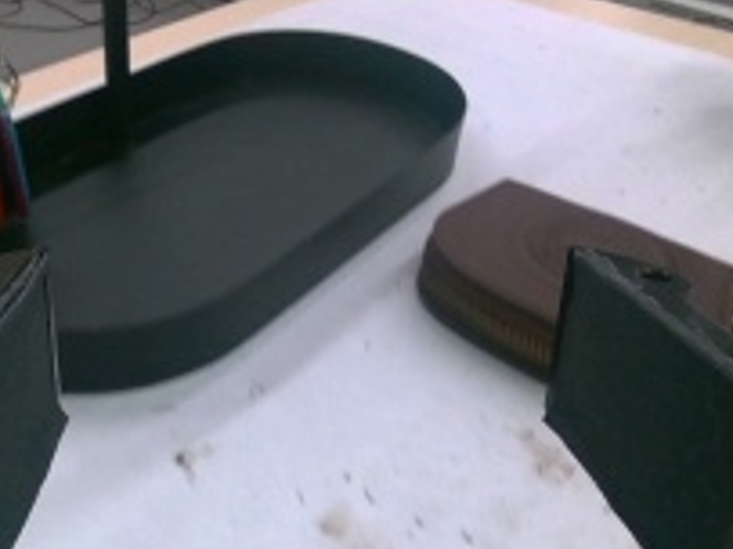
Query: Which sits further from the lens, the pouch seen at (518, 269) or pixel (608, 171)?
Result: Pixel (608, 171) is farther.
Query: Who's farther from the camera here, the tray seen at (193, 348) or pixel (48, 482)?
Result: The tray seen at (193, 348) is further away.
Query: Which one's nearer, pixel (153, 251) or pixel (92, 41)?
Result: Pretty sure it's pixel (153, 251).
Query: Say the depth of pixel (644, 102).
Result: I'd say 0.500 metres.
